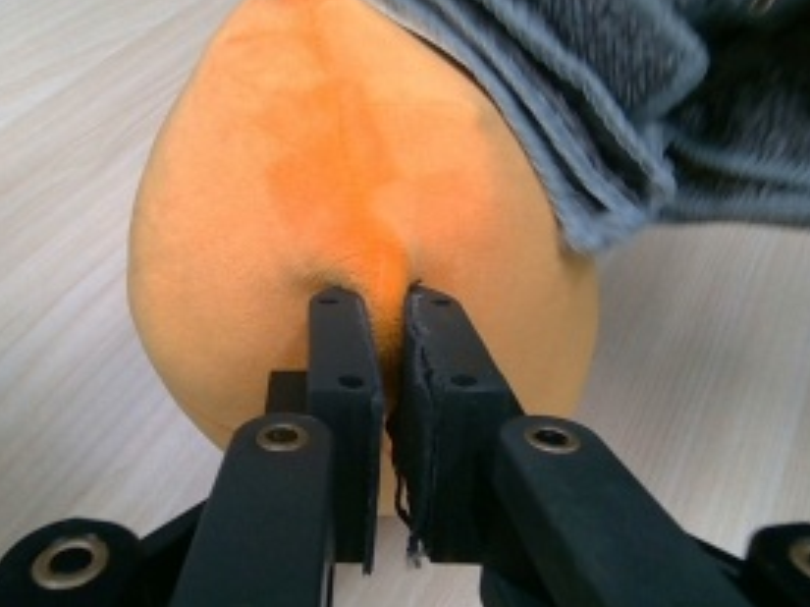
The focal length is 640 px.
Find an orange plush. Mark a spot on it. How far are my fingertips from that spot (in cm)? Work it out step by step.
Where the fingertips would meet: pixel (378, 349), depth ≈ 11.4 cm
Orange plush: pixel (343, 175), depth ≈ 12.6 cm
Ahead = object depth − fingertip depth = 12.6 − 11.4 = 1.2 cm
Right of the fingertips ≈ -0.6 cm
Down from the fingertips ≈ -3.3 cm
Total distance = √(ahead² + right² + down²) = √(1.2² + (-0.6)² + (-3.3)²) = 3.6 cm
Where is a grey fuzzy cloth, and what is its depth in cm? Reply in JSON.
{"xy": [670, 137], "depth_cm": 15.4}
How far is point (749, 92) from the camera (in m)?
0.146
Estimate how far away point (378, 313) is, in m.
0.117
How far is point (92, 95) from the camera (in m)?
0.343
